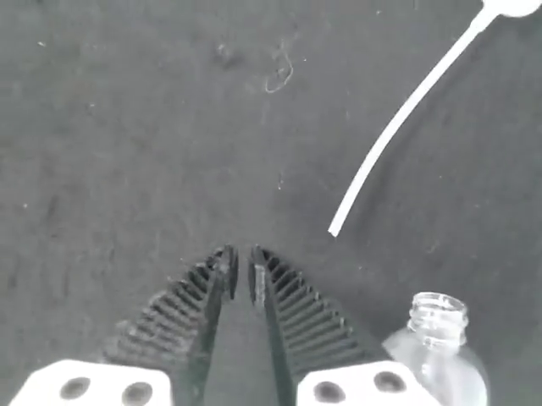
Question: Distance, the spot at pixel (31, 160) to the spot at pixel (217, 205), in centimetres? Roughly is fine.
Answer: 7

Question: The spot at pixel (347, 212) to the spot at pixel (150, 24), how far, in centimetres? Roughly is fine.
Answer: 10

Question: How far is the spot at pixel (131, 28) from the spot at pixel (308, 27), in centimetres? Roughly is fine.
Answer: 6

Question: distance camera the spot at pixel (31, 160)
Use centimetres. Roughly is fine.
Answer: 14

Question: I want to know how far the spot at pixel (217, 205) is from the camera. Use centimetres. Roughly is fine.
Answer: 15

